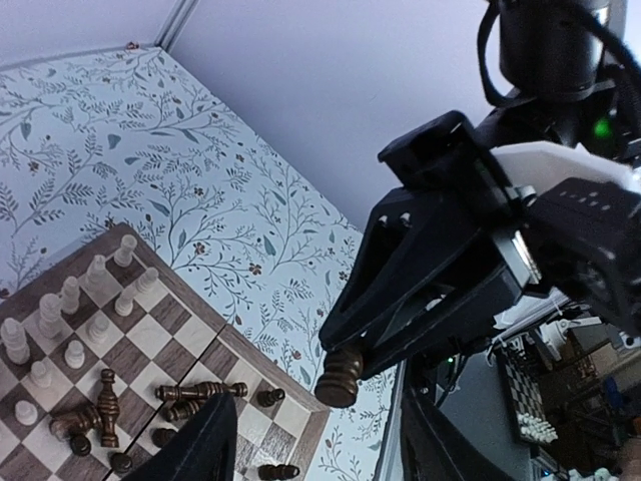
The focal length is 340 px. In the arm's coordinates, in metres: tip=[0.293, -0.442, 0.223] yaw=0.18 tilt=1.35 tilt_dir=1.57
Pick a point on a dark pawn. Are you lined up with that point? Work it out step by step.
Dark pawn: pixel (267, 398)
Where the gripper would land, going straight down: (146, 460)
Gap right in the image: about 0.085 m
Gap up in the image: about 0.076 m
Image right, in the arm's axes = (cos(yaw), sin(yaw)) = (cos(0.18), sin(0.18)) = (0.984, 0.179)
Image up, in the arm's axes = (-sin(yaw), cos(yaw)) = (-0.179, 0.984)
Move = gap right * image right + gap up * image up = 0.085 * (0.984, 0.179) + 0.076 * (-0.179, 0.984) = (0.070, 0.090) m
New position = tip + move = (0.293, -0.442) + (0.070, 0.090) = (0.363, -0.352) m
Length of the move = sqrt(0.070^2 + 0.090^2) = 0.114 m
Lined up (within 0.02 m)? 0.114 >= 0.02, so no
